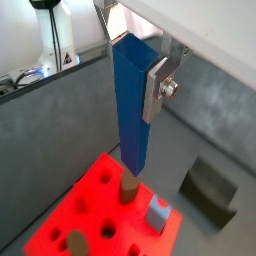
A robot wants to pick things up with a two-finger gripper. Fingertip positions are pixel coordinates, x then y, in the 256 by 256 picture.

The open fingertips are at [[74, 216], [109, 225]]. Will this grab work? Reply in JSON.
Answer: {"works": false, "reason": "misses"}

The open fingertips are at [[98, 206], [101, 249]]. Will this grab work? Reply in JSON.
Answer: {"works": false, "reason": "misses"}

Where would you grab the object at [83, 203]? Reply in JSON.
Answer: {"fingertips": [[66, 201], [103, 195]]}

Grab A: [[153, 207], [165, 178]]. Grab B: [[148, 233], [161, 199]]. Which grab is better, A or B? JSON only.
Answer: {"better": "B", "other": "finger_hits_object"}

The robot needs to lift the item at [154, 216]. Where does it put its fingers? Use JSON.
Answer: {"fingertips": [[143, 203], [171, 229]]}

